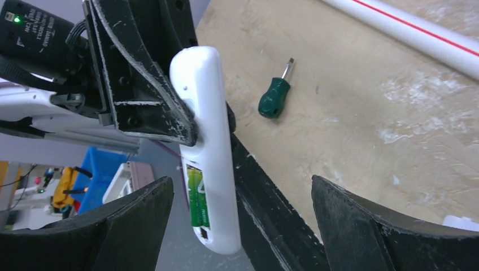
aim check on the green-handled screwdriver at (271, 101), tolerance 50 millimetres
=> no
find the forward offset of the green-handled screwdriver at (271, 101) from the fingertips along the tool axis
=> I'd say 0.197 metres.
